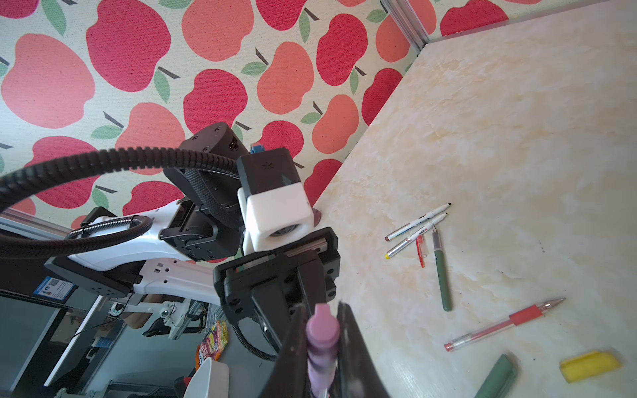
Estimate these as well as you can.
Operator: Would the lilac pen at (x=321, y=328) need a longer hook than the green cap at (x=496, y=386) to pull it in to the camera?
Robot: No.
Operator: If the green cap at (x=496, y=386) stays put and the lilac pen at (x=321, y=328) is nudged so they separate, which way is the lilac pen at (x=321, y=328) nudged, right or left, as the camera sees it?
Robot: Left.
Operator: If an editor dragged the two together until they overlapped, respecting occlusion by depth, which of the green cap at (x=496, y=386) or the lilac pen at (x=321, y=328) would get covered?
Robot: The green cap.
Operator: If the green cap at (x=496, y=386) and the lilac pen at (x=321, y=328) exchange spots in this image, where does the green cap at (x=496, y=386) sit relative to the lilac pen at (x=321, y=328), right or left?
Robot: Left.
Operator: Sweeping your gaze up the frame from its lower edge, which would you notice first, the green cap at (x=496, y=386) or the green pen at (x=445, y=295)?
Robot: The green cap.
